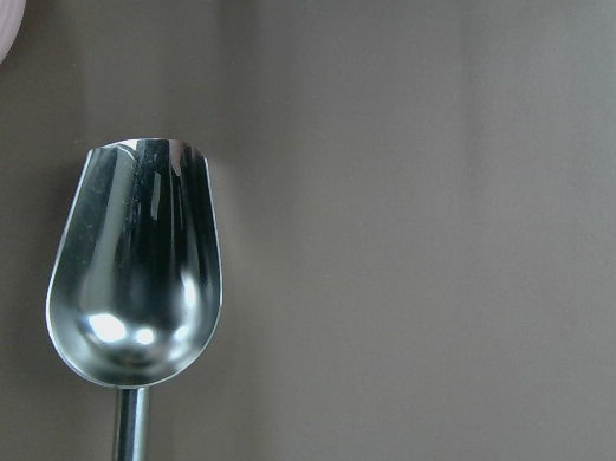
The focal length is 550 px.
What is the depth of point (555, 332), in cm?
37.4
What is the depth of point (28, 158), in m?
0.344
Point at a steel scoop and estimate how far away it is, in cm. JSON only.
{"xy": [135, 284], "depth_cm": 32.4}
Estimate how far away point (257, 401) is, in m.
0.363
